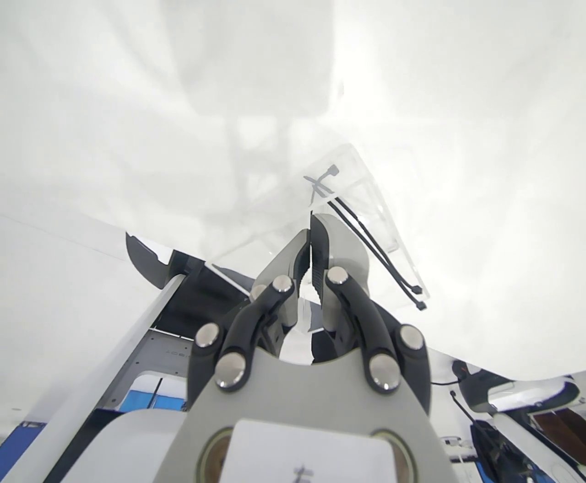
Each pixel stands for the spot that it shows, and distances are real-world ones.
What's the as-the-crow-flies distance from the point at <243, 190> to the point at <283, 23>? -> Somewhere around 0.081 m.
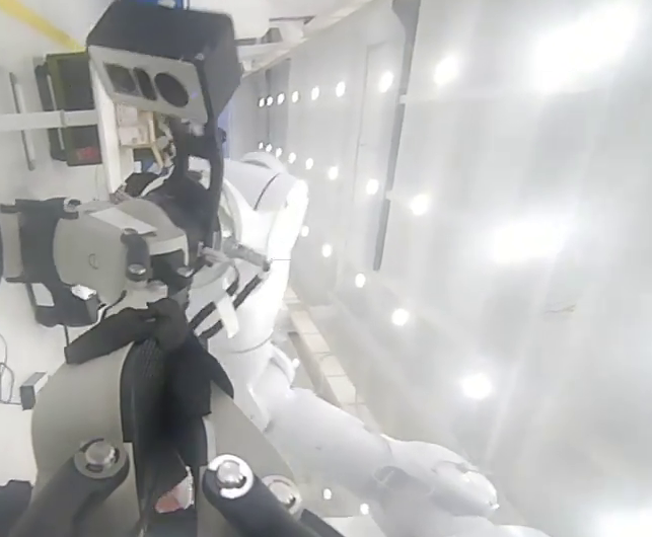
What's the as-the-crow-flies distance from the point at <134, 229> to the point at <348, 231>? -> Somewhere around 6.807 m.
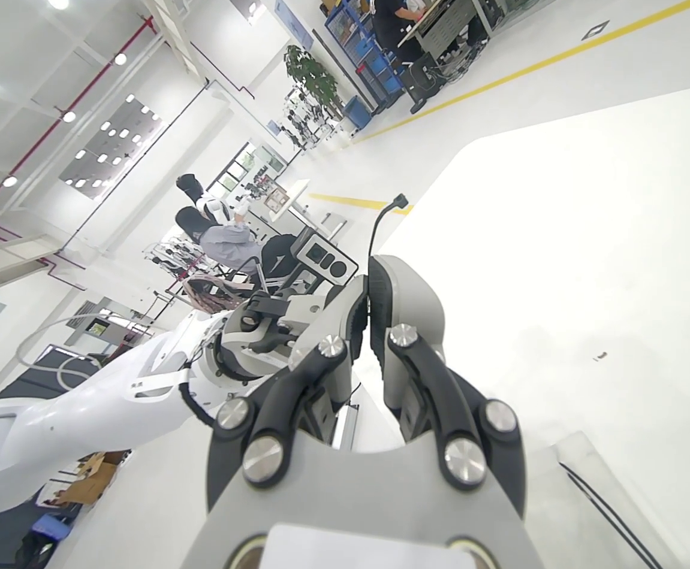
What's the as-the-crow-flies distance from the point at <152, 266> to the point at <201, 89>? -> Somewhere around 3.611 m.
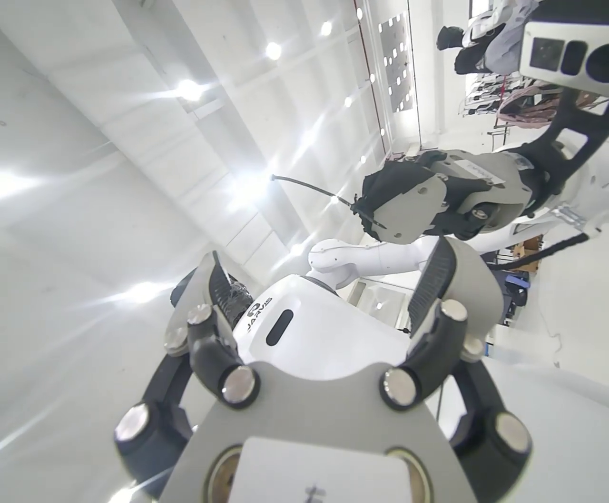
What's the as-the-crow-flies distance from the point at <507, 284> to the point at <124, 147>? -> Somewhere around 7.392 m.
